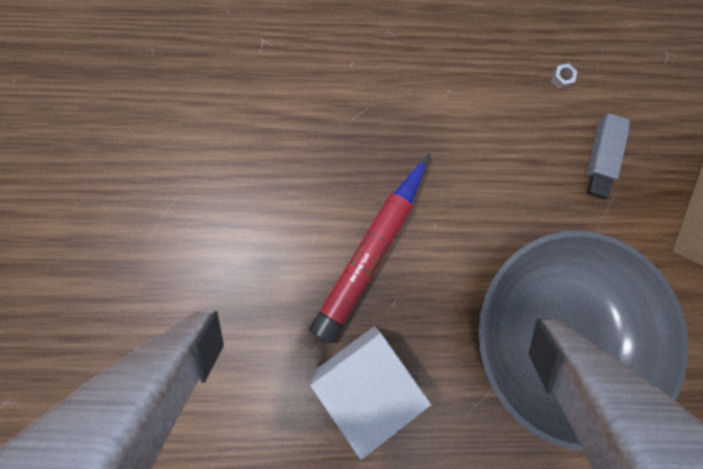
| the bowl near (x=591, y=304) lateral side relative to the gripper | Right |
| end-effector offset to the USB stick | Right: 5.5 in, up: 1.1 in, forward: 5.4 in |
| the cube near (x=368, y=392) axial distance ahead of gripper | 1.1 in |
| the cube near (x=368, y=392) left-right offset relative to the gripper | Left: 0.1 in |
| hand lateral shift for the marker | Left: 0.2 in |
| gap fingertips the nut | 8.8 in |
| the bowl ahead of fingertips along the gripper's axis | 3.6 in |
